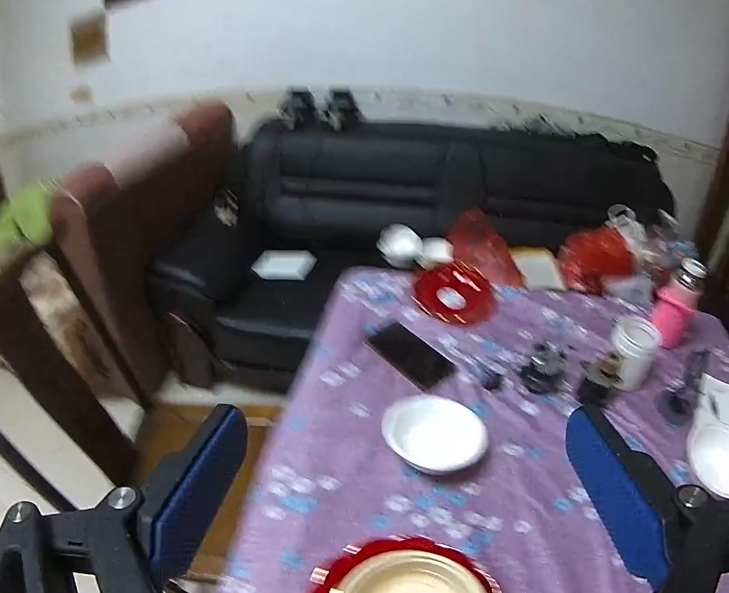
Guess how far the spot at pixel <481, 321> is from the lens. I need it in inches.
30.3 in

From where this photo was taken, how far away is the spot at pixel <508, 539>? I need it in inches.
17.2 in

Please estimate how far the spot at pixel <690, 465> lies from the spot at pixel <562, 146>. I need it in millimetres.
1396 mm

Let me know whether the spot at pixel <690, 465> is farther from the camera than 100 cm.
no

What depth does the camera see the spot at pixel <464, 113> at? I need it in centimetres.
162.1 cm

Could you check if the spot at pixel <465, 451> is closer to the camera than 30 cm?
no

